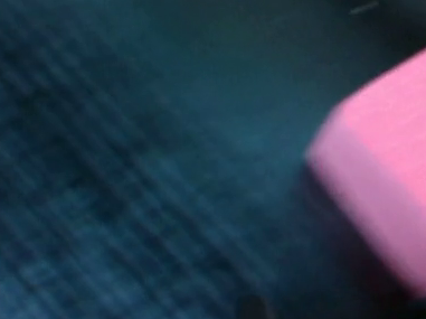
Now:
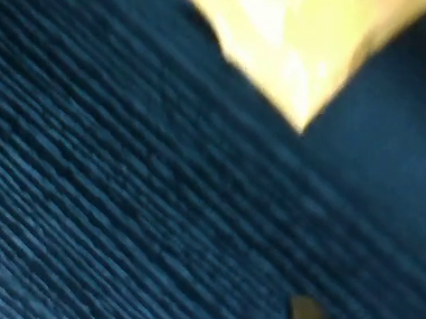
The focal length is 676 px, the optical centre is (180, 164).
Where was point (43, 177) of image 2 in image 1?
out of view
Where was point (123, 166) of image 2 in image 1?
out of view
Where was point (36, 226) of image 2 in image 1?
out of view
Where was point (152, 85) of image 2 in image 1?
out of view
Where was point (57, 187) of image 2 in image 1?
out of view
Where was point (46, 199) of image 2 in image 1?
out of view
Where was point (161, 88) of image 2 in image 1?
out of view
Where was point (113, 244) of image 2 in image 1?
out of view
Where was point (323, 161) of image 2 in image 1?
out of view
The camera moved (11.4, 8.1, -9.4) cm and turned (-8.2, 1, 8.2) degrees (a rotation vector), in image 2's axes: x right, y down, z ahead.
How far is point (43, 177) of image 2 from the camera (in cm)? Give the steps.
Same point in image 1: out of view, so can't triangulate
Depth by eye ≈ 24.5 cm
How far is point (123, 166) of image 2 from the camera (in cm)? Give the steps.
Same point in image 1: out of view, so can't triangulate
Depth by eye ≈ 24.4 cm
